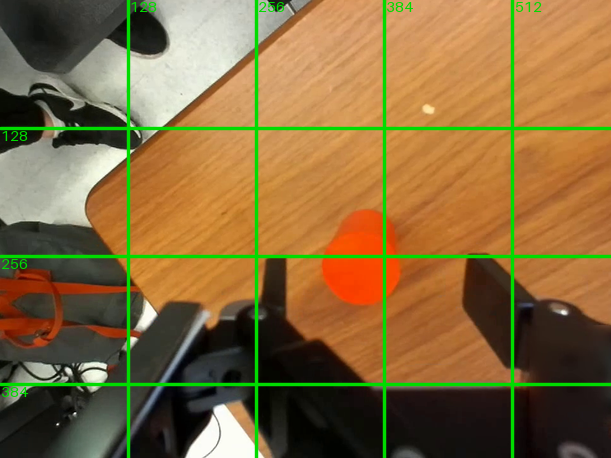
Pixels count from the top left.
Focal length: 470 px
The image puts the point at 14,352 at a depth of 96.2 cm.
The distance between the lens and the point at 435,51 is 22.1 cm.
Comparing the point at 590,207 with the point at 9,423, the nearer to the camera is the point at 590,207.
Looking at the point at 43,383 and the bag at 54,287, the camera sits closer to the bag at 54,287.
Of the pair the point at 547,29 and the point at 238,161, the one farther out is the point at 238,161.
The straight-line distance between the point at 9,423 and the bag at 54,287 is 36.1 cm.
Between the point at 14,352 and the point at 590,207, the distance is 107.6 cm.
